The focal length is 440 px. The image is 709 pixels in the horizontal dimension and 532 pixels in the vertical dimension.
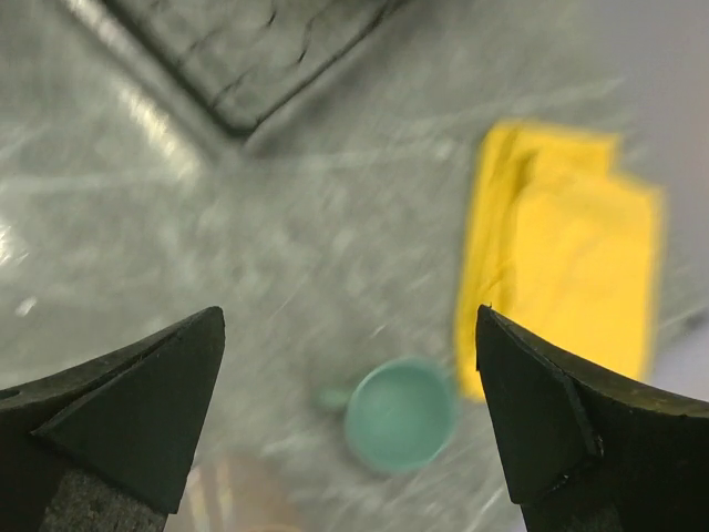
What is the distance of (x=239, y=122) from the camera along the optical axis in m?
0.34

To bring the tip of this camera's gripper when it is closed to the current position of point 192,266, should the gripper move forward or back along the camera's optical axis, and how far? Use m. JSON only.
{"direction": "forward", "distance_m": 0.185}

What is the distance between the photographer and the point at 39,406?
0.07 meters

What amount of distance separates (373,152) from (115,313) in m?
0.25

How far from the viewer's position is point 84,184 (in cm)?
30.7

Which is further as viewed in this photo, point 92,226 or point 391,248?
point 391,248

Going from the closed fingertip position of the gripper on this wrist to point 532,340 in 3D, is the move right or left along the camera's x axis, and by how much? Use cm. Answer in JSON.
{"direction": "right", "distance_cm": 4.9}

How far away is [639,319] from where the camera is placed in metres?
0.49

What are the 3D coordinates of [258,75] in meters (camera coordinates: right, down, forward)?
(-0.084, -0.152, 0.351)

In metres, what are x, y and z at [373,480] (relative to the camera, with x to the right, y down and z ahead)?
(0.010, 0.194, 0.389)

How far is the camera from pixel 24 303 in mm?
291

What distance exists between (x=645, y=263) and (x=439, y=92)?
314mm

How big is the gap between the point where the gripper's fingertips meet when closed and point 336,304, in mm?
232

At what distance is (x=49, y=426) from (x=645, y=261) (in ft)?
1.90

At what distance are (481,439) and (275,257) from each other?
10.88 inches

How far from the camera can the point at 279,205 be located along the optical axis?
36.3 centimetres

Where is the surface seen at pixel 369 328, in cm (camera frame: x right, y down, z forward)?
(0.6, 5.8, 39.2)

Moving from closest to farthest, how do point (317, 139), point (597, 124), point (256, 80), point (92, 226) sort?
1. point (92, 226)
2. point (256, 80)
3. point (317, 139)
4. point (597, 124)

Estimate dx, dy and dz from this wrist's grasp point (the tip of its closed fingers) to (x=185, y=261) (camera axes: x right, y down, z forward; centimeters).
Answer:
(-13.0, -2.1, 18.3)

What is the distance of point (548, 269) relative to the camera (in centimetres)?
44.2

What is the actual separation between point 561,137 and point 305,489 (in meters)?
0.43

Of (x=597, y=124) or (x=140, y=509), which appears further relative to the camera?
(x=597, y=124)

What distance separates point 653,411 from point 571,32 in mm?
570

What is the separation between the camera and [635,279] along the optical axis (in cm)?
49.6

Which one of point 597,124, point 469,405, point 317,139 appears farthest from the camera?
point 597,124

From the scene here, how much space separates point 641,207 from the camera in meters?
0.50

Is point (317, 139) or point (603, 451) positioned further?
point (317, 139)
